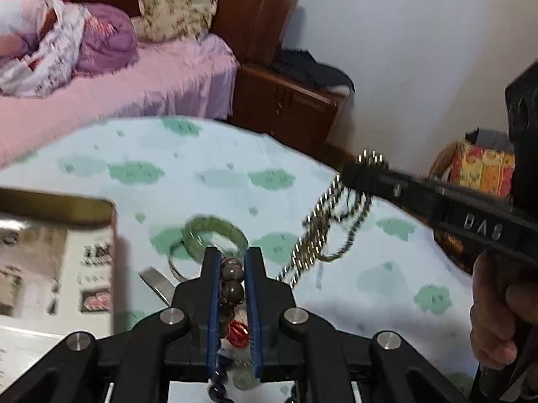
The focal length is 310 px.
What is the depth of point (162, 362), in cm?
6.3
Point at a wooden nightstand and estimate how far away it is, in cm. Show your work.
Location: (271, 104)
Endpoints: (234, 89), (331, 127)
Size in the image = √((331 - 234)² + (127 - 89)²) = 104 px
Physical size ≈ 51.2 cm
Depth = focal length × physical size / size in the image = 310 × 51.2 / 104 = 152.6 cm
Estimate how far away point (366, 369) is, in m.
0.061
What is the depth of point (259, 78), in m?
1.423
